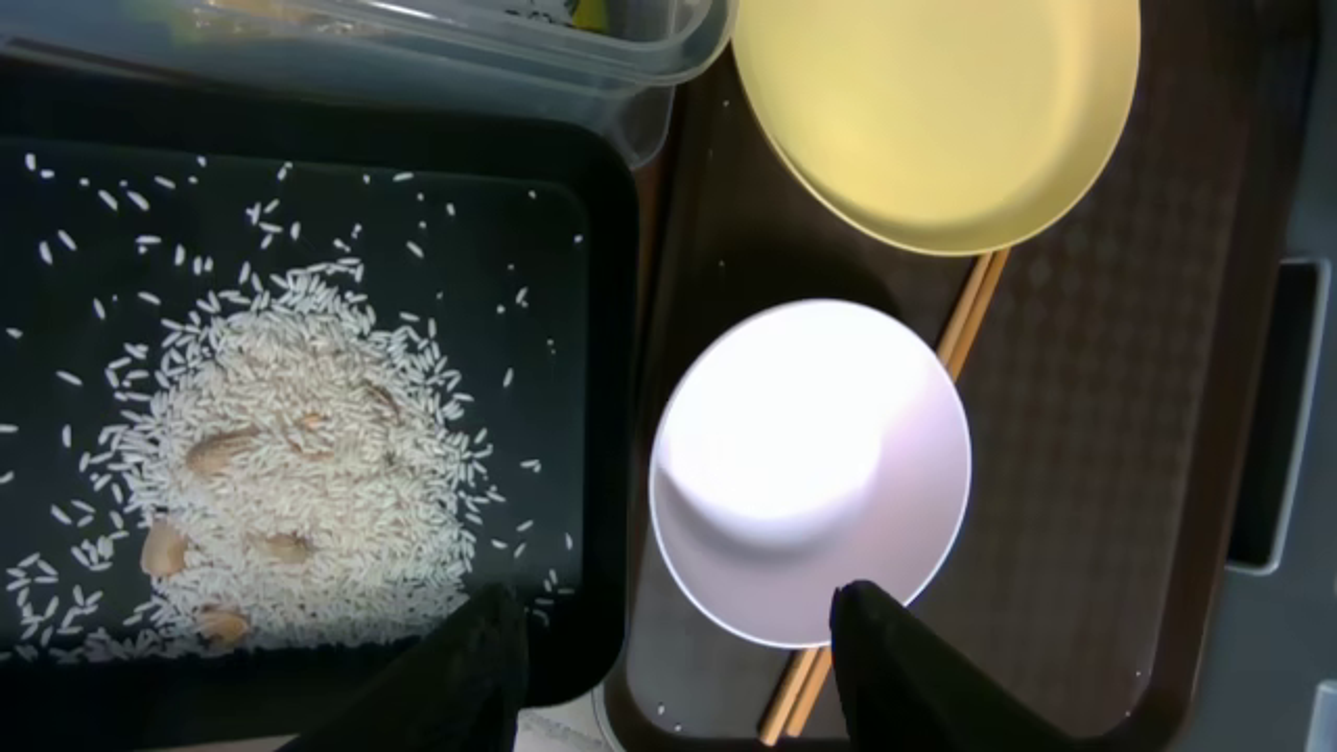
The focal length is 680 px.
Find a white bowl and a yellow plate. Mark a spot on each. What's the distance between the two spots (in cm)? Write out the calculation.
White bowl: at (809, 460), depth: about 27.9 cm
Yellow plate: at (941, 105), depth: about 28.3 cm
Offset in the image plane: about 15.9 cm
Depth offset = 28.3 - 27.9 = 0.4 cm
Distance = sqrt(offset in the image plane^2 + depth offset^2) = sqrt(15.9^2 + 0.4^2) = 15.9 cm
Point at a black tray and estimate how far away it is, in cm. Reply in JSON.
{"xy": [109, 128], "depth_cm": 20.1}
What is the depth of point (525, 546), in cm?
25.1
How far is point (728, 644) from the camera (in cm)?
27.7
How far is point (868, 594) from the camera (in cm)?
8.1
